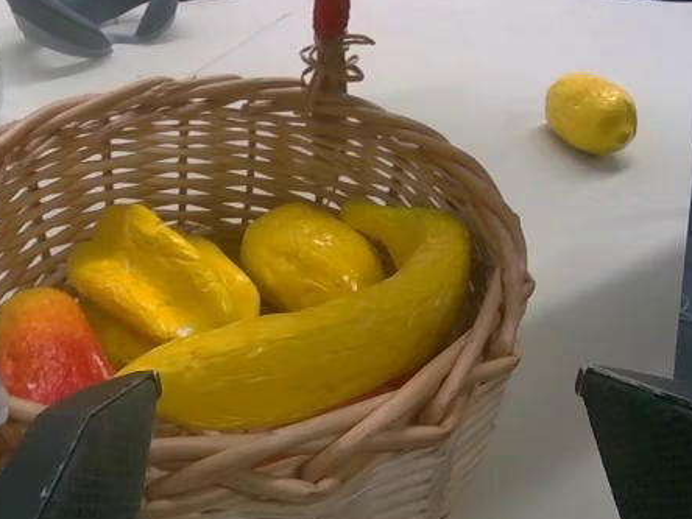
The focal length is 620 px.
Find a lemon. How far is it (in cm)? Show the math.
Position in the image: (593, 116)
Endpoints: (546, 113), (636, 113)
Span in the image = 636 - 546 = 90 px
Actual span ≈ 6.0 cm
Distance = focal length · actual span / span in the image = 620 · 6.0 / 90 = 41.3 cm
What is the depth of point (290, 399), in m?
0.173
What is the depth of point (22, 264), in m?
0.241
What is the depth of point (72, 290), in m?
0.257
